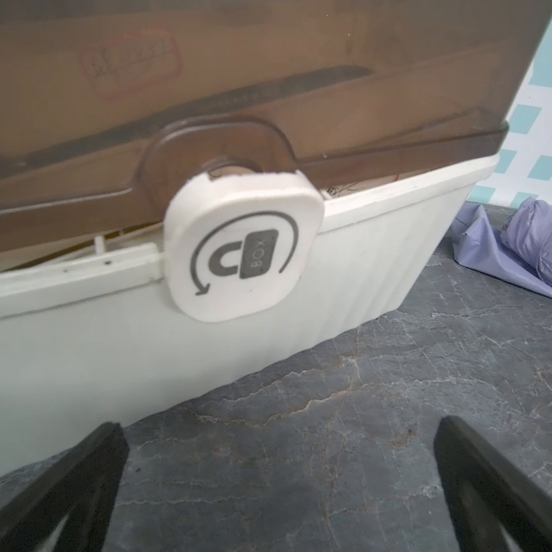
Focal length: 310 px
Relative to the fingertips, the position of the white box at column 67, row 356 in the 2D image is higher.
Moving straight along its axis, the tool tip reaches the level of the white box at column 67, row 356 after 20 millimetres.
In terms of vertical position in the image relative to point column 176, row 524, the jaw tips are further up.
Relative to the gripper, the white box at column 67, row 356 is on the left.
